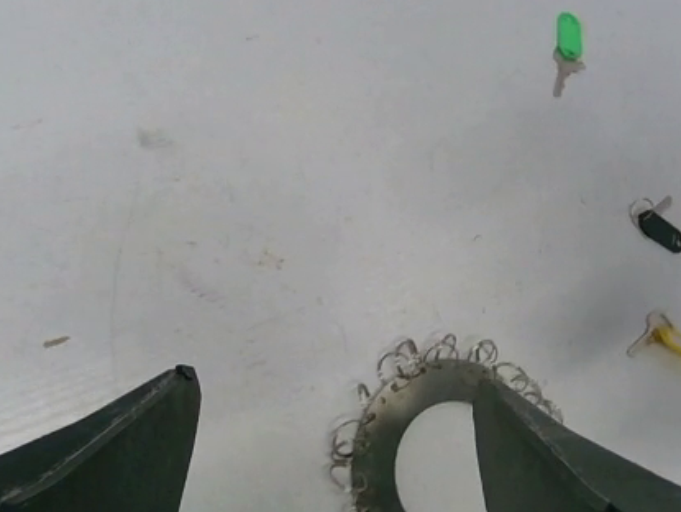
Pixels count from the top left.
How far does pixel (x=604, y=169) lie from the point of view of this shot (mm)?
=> 514 mm.
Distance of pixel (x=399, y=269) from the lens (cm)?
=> 41.5 cm.
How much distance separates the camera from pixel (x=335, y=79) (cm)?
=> 44.7 cm.
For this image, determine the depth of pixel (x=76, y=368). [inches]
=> 12.9 in.
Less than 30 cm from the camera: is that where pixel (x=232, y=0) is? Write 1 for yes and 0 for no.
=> 0
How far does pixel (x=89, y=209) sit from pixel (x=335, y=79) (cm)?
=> 18.6 cm.
